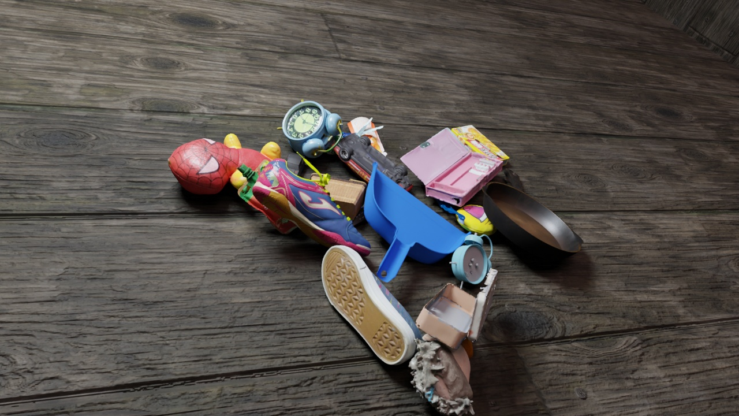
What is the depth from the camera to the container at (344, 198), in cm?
104.2
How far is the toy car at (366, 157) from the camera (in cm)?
115.3
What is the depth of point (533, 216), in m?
1.142
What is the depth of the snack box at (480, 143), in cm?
135.9
